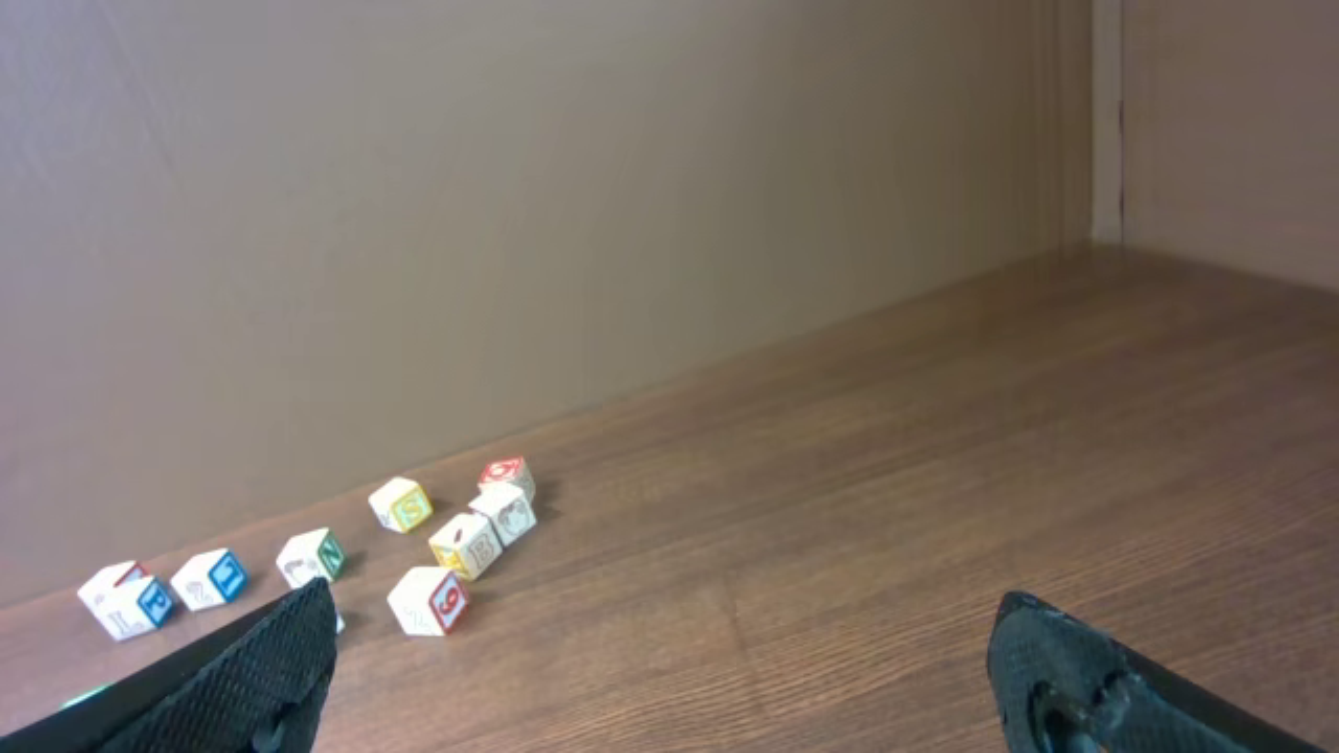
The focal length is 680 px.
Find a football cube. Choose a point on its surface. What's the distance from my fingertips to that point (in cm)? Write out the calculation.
Where the fingertips would meet: at (661, 624), depth ≈ 9.5 cm
Football cube: at (212, 576), depth ≈ 50.0 cm
Ahead = object depth − fingertip depth = 50.0 − 9.5 = 40.5 cm
Right of the fingertips ≈ -33.5 cm
Down from the fingertips ≈ 11.5 cm
Straight-line distance = √(ahead² + right² + down²) = √(40.5² + (-33.5)² + 11.5²) = 53.8 cm
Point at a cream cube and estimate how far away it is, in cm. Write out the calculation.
Pixel: (429, 597)
Edges: (388, 601), (467, 601)
Size in the image = 467 − 388 = 79 px
Physical size ≈ 4.6 cm
Depth = focal length × physical size / size in the image = 680 × 4.6 / 79 = 39.6 cm
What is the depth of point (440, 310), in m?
0.590
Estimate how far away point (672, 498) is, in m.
0.469
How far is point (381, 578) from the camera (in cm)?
47.8
